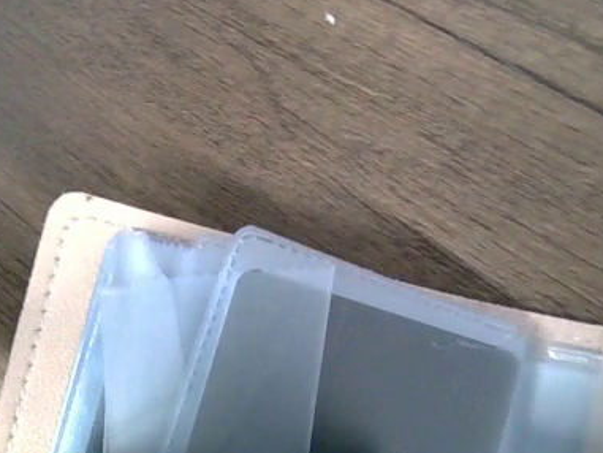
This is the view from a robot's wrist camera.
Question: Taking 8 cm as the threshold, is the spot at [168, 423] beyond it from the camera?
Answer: Yes

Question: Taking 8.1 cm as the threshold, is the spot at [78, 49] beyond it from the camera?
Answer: Yes

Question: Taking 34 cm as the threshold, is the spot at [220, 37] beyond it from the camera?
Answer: No

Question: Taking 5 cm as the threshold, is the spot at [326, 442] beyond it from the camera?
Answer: Yes

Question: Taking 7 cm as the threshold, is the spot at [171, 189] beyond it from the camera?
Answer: Yes

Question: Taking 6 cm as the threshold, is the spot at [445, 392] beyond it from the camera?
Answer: Yes

